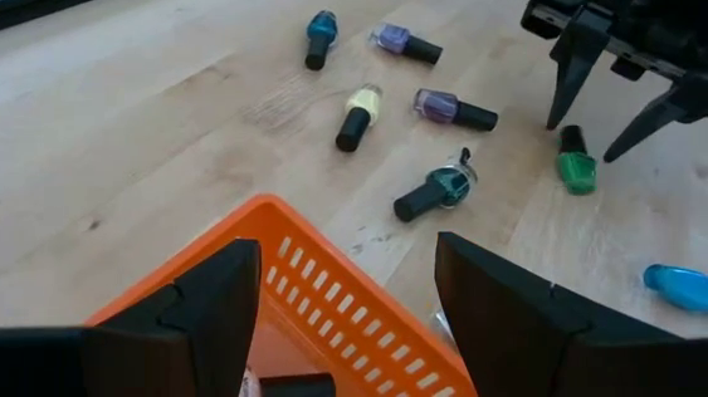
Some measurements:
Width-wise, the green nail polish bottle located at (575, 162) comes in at 2.6 cm.
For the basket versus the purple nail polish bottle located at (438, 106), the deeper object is the purple nail polish bottle.
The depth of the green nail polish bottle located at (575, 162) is 29.6 cm.
